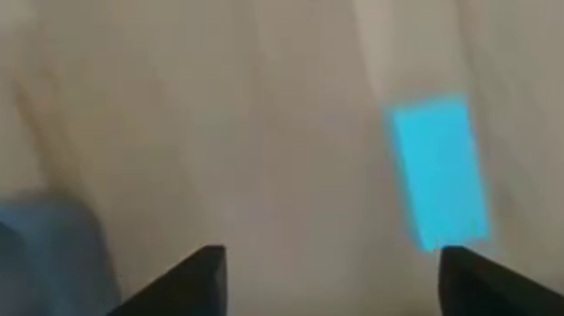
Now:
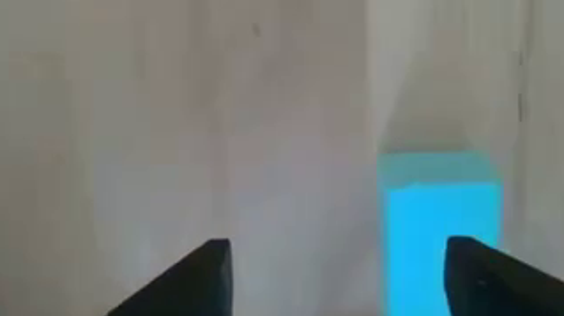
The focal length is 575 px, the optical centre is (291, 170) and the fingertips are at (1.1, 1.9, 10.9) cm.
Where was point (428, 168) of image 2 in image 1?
[416, 104]
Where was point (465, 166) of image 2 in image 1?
[441, 100]
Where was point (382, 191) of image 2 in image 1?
[388, 124]
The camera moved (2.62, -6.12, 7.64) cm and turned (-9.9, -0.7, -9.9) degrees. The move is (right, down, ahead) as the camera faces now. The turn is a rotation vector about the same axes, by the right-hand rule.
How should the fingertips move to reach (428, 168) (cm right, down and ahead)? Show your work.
In image 1: (416, 104)
Lens distortion: small
Without the rotation = (416, 104) rotated by (9.9, 0.7, 9.9) degrees = (446, 25)
Disparity in y = 25 − 168 = -143 px
Pixels from centre = 25 − 170 = -145 px
Depth = (focal length × move down − pixels from centre × move ahead) / disparity = (575 × (-6.12) − (-145) × 7.64) / (-143) = (-3519 − (-1107.8)) / (-143) = -2411.2 / (-143) = 16.9 cm
Right of the camera = (x − centre x) × depth / focal length = (428 − 291) × 16.9 / 575 = 4.0 cm
Down from the camera = (y − centre y) × depth / focal length = (168 − 170) × 16.9 / 575 = -0.1 cm
From the fingertips = (right, down, depth) − fingertips = (4.0, -0.1, 16.9) − (1.1, 1.9, 10.9) = (2.9, -2.0, 6.0) cm
Between the fingers? no
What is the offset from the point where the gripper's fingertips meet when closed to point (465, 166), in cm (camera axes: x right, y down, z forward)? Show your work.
In image 1: (441, 100)
Lens distortion: small
Without the rotation = (441, 100) rotated by (9.9, 0.7, 9.9) degrees = (473, 25)
Disparity in y = 25 − 166 = -141 px
Pixels from centre = 25 − 170 = -145 px
Depth = (focal length × move down − pixels from centre × move ahead) / disparity = (575 × (-6.12) − (-145) × 7.64) / (-141) = (-3519 − (-1107.8)) / (-141) = -2411.2 / (-141) = 17.1 cm
Right of the camera = (x − centre x) × depth / focal length = (465 − 291) × 17.1 / 575 = 5.2 cm
Down from the camera = (y − centre y) × depth / focal length = (166 − 170) × 17.1 / 575 = -0.1 cm
From the fingertips = (right, down, depth) − fingertips = (5.2, -0.1, 17.1) − (1.1, 1.9, 10.9) = (4.1, -2.0, 6.2) cm
Between the fingers? no
